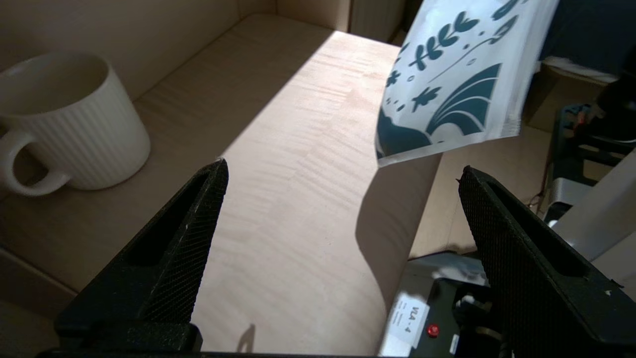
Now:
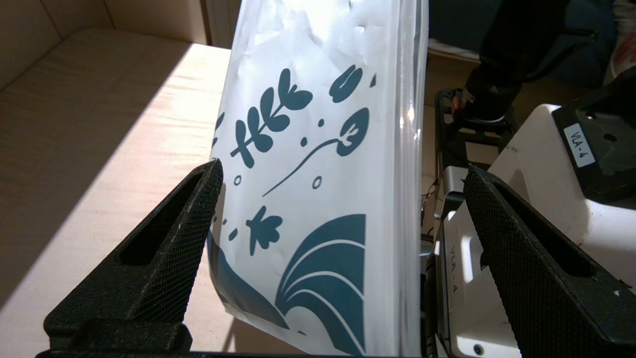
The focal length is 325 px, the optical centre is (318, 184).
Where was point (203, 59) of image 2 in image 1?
[342, 43]
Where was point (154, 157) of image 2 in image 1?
[298, 110]
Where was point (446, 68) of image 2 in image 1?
[575, 89]
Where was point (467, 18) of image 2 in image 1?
[615, 37]
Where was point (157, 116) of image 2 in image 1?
[302, 81]
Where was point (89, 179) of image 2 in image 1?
[251, 118]
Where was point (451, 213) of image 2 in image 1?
[552, 221]
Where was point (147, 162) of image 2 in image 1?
[292, 113]
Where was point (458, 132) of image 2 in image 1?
[577, 148]
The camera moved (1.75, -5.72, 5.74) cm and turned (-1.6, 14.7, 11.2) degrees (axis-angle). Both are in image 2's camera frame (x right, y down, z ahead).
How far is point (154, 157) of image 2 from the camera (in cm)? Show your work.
Same point in image 1: (298, 110)
Lens distortion: small
Without the rotation = (298, 110) rotated by (1.6, -14.7, -11.2) degrees = (195, 110)
Shift in y = 110 - 157 = -47 px
Pixels from centre = 110 - 184 = -74 px
Depth = (focal length * move down - pixels from centre * move ahead) / shift = (325 * (-5.72) - (-74) * 5.74) / (-47) = (-1859 - (-424.76)) / (-47) = -1434.24 / (-47) = 30.5 cm
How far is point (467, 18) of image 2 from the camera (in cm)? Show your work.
Same point in image 1: (615, 37)
Lens distortion: small
Without the rotation = (615, 37) rotated by (1.6, -14.7, -11.2) degrees = (464, 11)
Shift in y = 11 - 18 = -7 px, too small to triangulate
Depth: about 121.4 cm
